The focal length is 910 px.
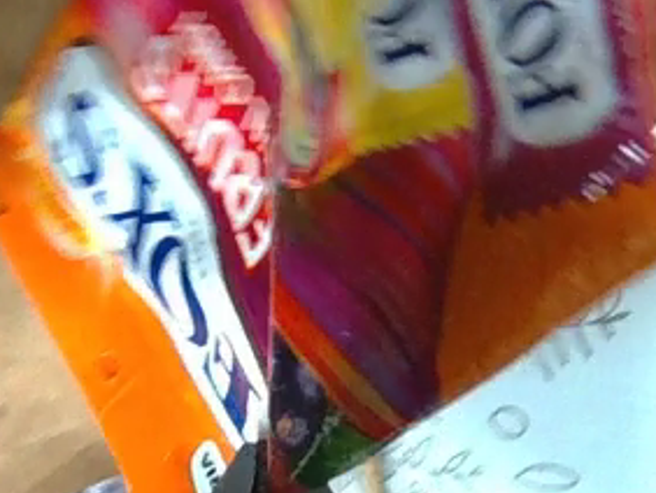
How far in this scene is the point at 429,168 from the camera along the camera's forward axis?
5.93 inches

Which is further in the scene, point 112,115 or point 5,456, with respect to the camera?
point 5,456

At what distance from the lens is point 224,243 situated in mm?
169

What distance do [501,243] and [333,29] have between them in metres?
0.04

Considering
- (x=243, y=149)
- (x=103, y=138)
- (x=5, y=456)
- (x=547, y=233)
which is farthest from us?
(x=5, y=456)

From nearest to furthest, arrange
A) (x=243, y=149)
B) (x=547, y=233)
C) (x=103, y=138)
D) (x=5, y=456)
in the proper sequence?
(x=547, y=233), (x=243, y=149), (x=103, y=138), (x=5, y=456)

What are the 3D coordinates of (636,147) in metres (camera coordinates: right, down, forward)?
(0.044, -0.014, 0.135)

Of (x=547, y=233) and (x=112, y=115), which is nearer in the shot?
(x=547, y=233)

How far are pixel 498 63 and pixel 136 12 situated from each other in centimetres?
7.6

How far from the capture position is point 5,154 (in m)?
0.21

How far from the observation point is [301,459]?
0.13 m

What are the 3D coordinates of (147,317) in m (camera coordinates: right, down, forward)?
(-0.037, 0.015, 0.186)

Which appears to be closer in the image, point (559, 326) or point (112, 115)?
point (559, 326)

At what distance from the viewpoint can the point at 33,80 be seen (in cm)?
20.3

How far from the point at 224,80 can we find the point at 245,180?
1.9 centimetres

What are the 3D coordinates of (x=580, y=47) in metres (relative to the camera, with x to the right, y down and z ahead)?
(0.036, -0.028, 0.136)

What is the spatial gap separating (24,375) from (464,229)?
0.427ft

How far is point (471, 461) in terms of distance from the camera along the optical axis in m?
0.16

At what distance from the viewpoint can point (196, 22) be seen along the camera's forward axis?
0.565ft

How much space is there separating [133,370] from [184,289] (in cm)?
2.4

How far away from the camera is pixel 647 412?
0.14 metres

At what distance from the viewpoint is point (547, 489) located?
15.3 cm
